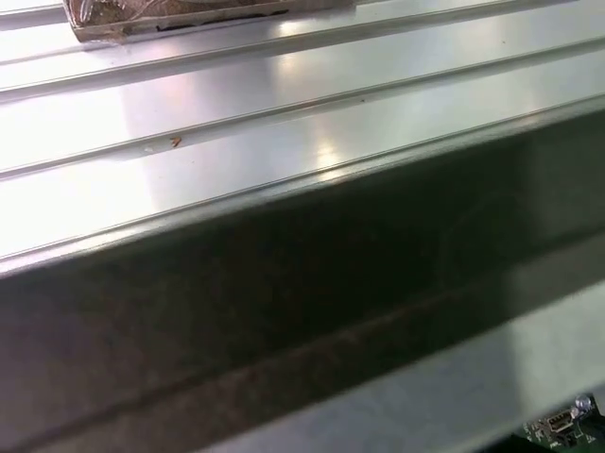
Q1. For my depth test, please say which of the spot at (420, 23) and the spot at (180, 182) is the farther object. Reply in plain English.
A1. Comparing the spot at (420, 23) with the spot at (180, 182), the object at greater depth is the spot at (420, 23).

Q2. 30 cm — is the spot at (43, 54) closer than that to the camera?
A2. yep

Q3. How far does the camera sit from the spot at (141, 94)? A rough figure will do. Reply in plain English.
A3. Relative to the camera, the spot at (141, 94) sits at a depth of 20 cm.

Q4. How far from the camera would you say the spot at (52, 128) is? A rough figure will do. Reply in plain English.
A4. The camera's distance to the spot at (52, 128) comes out to 18 cm.

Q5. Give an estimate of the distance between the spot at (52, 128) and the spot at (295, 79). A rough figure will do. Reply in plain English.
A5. From the spot at (52, 128) to the spot at (295, 79) it is 13 cm.

